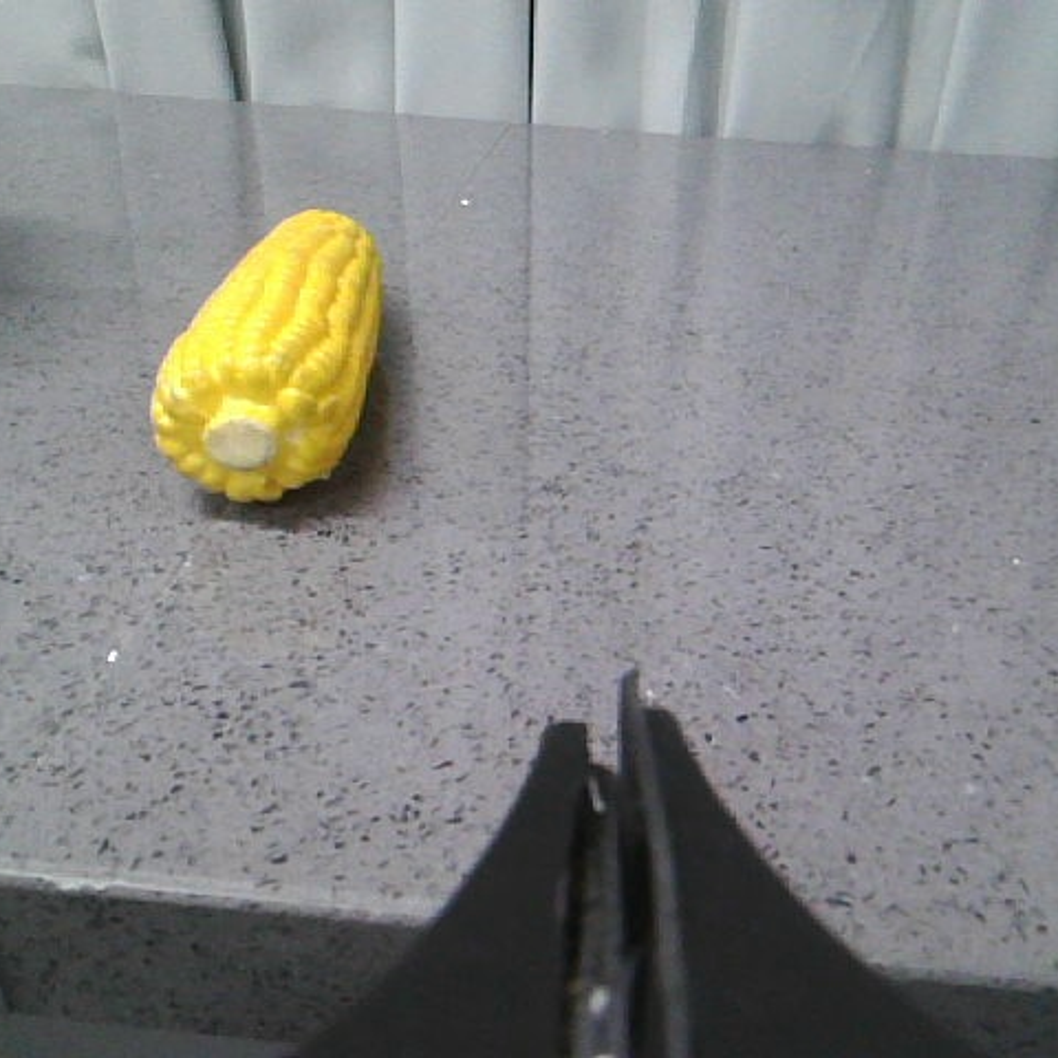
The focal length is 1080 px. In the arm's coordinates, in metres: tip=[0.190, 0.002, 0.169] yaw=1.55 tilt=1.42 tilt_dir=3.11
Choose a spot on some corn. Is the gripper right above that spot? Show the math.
Corn: at (258, 391)
Spot straight below the gripper: below the picture
Error right in the picture ≈ -0.085 m
Error up in the picture ≈ 0.159 m
Picture right, in the arm's axes = (cos(yaw), sin(yaw)) = (cos(1.55), sin(1.55)) = (0.021, 1.000)
Picture up, in the arm's axes = (-sin(yaw), cos(yaw)) = (-1.000, 0.021)
Move = error right × picture right + error up × picture up = -0.085 × (0.021, 1.000) + 0.159 × (-1.000, 0.021) = (-0.161, -0.082) m
New position = tip + move = (0.190, 0.002) + (-0.161, -0.082) = (0.029, -0.080) m
Distance to move = √((-0.161)² + (-0.082)²) = 0.181 m
Lined up (within 0.02 m)? 0.181 ≥ 0.02, so no
